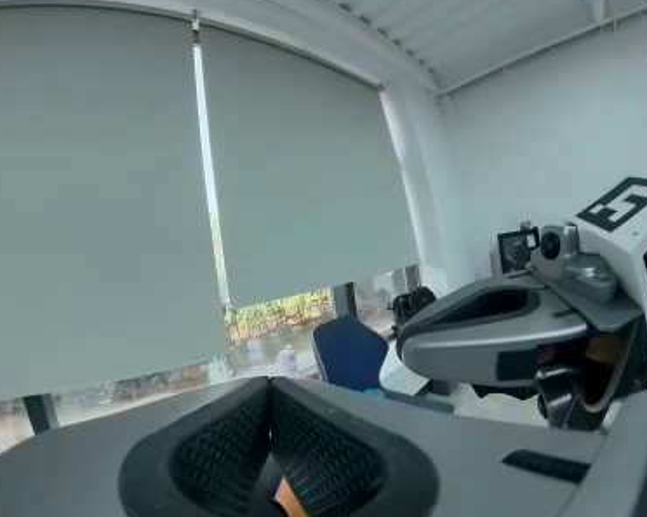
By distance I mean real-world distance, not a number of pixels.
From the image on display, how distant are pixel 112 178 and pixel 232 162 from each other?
1.953 ft

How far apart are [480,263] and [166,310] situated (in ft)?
11.220

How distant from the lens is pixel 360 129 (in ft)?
6.927

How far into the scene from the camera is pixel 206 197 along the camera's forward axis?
1139mm

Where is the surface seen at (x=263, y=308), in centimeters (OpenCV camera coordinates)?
(-37.3, 32.3, 161.3)

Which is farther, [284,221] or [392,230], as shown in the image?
[392,230]

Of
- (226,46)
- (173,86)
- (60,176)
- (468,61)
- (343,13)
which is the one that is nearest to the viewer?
(60,176)

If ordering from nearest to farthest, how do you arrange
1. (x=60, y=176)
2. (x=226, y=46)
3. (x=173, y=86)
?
(x=60, y=176), (x=173, y=86), (x=226, y=46)

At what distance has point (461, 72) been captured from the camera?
107.46 inches

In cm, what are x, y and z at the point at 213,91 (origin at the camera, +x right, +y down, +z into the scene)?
(-57.7, -92.8, 119.5)

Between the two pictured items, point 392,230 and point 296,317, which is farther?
point 392,230

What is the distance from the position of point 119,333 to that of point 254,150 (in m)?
1.138

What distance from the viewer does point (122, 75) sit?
86.4cm

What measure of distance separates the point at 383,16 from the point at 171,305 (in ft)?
9.279

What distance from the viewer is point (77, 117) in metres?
0.730

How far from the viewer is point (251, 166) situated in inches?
52.05

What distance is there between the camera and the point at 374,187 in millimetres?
2119

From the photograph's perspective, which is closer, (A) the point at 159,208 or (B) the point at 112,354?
(B) the point at 112,354

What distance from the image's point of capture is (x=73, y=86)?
70.5 cm

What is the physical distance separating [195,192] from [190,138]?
0.289m

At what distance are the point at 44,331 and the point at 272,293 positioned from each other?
104.0cm

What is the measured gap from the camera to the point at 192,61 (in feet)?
3.678

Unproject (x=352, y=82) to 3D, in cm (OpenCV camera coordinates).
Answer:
(31.7, -160.6, 216.0)
